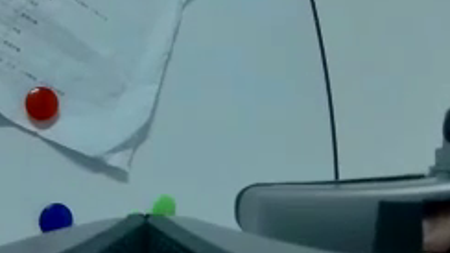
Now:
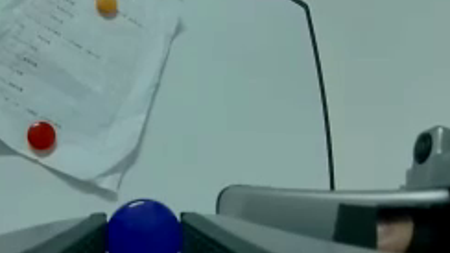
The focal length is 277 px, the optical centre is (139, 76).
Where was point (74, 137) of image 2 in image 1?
[79, 107]
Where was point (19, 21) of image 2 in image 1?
out of view
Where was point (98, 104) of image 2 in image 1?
[106, 70]
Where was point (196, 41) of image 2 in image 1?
[208, 11]
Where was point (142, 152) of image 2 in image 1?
[154, 127]
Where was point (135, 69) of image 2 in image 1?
[146, 34]
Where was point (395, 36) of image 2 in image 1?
[396, 23]
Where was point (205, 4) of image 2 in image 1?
out of view
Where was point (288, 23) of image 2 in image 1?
[292, 4]
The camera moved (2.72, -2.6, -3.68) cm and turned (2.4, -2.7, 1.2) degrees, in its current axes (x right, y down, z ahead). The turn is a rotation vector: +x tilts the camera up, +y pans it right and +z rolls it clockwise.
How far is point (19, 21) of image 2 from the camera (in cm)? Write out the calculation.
Match in image 1: out of view, so can't triangulate
Estimated depth ≈ 30.0 cm
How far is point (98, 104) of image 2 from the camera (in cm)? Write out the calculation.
Match in image 1: (106, 70)
Lens distortion: small
With the camera's turn undone = (106, 70) rotated by (-2.4, 2.7, -1.2) degrees = (119, 82)
Shift in y = 82 - 104 = -22 px
Pixels from centre = 82 - 76 = 6 px
Depth = (focal length * move down - pixels from centre * move ahead) / shift = (277 * (-2.6) - 6 * (-3.68)) / (-22) = (-720.2 - (-22.08)) / (-22) = -698.12 / (-22) = 31.7 cm
